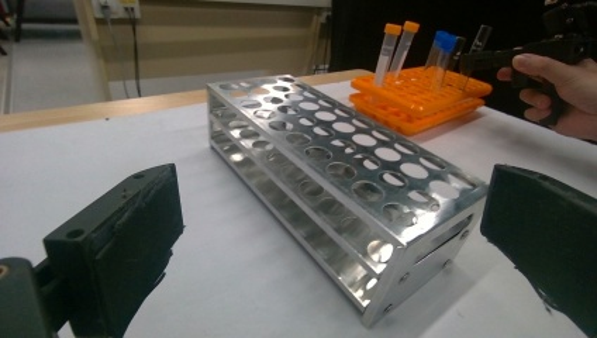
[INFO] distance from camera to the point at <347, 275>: 20.4 centimeters
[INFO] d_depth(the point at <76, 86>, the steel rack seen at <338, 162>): 184.0 centimeters
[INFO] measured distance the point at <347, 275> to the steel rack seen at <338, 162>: 7.6 centimeters
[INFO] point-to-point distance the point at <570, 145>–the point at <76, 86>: 253.5 centimeters
